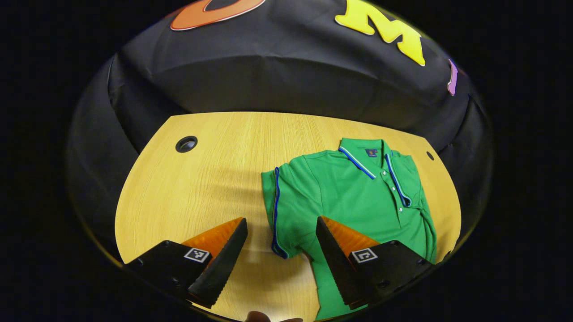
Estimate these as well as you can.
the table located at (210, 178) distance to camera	8.1in.
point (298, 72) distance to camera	10.3in.
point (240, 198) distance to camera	7.5in.
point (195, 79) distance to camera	9.4in.
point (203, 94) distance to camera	11.0in.
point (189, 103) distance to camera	11.4in.
